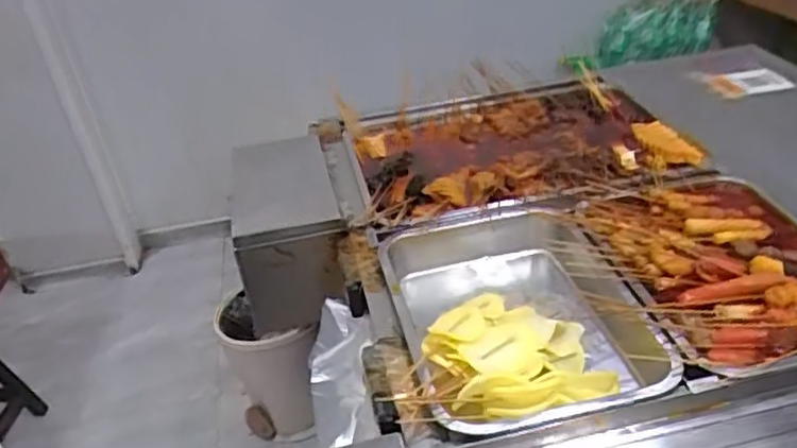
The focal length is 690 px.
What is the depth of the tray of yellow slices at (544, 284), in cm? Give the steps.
Endpoints: (435, 420), (678, 352)
Physical size ≈ 33.3 cm
Apparent size = √((678 - 435)² + (420 - 352)²) = 252 px
Distance = focal length × physical size / apparent size = 690 × 33.3 / 252 = 91.2 cm
